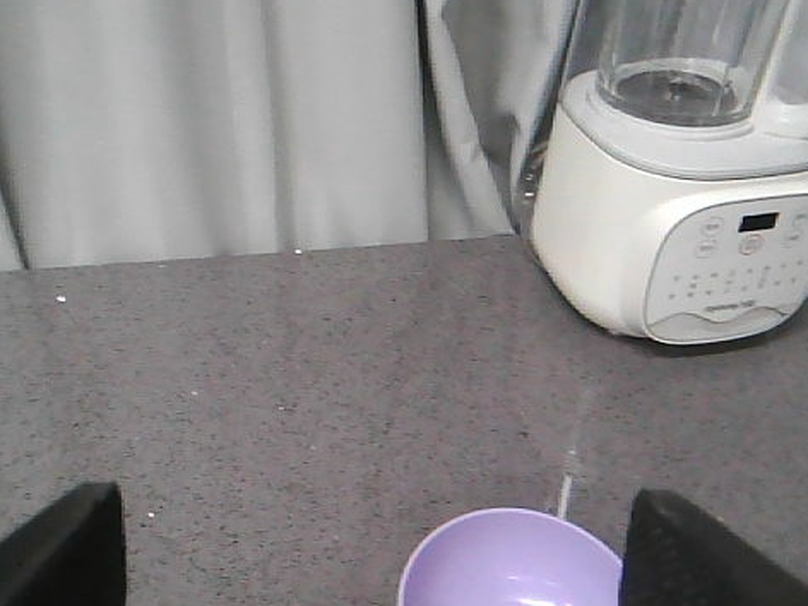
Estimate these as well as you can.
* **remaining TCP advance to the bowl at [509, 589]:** 31 centimeters
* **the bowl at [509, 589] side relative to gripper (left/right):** right
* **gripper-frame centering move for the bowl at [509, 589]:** right by 8 centimeters; down by 25 centimeters
